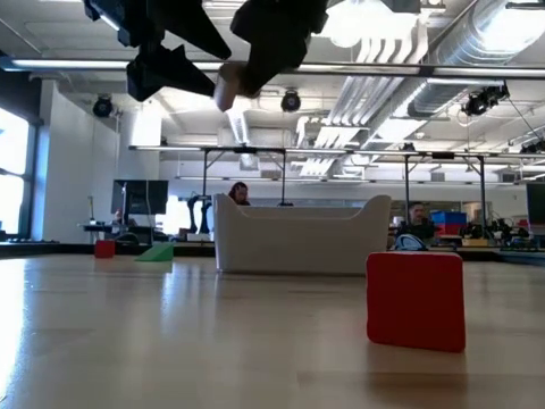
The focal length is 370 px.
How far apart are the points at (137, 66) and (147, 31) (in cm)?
4.1
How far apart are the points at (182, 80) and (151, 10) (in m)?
0.074
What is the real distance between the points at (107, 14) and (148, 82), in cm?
6.9
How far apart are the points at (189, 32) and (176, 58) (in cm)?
7.3
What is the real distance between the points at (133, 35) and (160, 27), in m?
0.028
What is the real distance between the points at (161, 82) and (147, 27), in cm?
5.1
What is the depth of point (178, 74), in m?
0.378
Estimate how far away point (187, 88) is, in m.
0.380
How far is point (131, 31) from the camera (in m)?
0.358
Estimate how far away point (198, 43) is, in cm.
32.9
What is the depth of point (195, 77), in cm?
38.0
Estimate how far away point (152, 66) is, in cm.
37.6
